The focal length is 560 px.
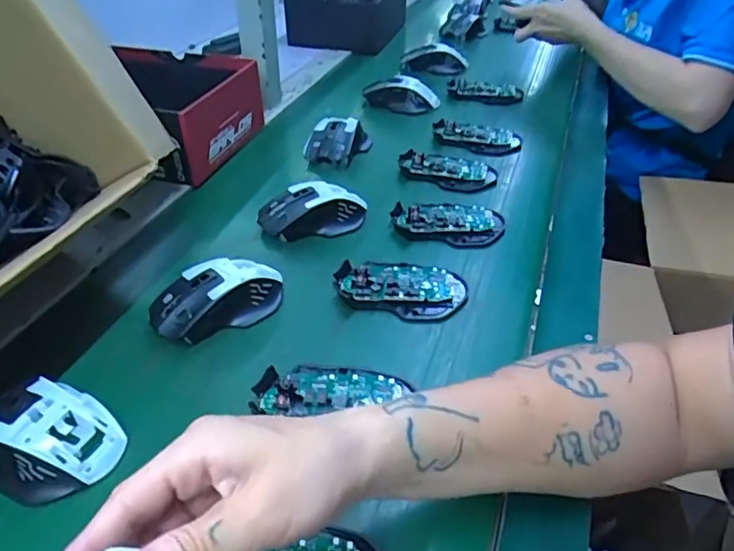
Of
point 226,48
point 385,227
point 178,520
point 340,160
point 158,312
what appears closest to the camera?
point 178,520

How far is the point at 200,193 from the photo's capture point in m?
0.653

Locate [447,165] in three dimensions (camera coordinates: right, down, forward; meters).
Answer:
(0.097, -0.133, 0.675)

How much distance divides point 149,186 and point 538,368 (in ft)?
1.653

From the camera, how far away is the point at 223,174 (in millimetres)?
686

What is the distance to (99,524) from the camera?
239mm

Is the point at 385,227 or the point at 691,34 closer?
the point at 385,227

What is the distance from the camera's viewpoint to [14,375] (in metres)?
0.465

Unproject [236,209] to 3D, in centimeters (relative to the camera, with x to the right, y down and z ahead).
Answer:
(-15.7, -7.9, 67.2)

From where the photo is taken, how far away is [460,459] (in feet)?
0.961

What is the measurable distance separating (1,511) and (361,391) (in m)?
0.238

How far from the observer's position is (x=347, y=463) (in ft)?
0.836

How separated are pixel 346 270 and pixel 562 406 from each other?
25.8 cm

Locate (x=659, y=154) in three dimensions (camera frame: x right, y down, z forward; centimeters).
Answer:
(48.6, -20.1, 93.2)

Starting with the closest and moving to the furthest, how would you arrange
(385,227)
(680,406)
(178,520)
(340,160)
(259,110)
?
(178,520), (680,406), (385,227), (340,160), (259,110)

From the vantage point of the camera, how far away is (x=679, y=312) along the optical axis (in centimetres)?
76.1

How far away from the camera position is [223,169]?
69.0cm

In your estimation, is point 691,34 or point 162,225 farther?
point 691,34

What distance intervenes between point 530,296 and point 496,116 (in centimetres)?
53.8

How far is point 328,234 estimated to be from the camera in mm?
575

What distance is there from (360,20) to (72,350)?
83.6 centimetres

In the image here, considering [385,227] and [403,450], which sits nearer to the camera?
[403,450]

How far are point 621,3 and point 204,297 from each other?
0.858m
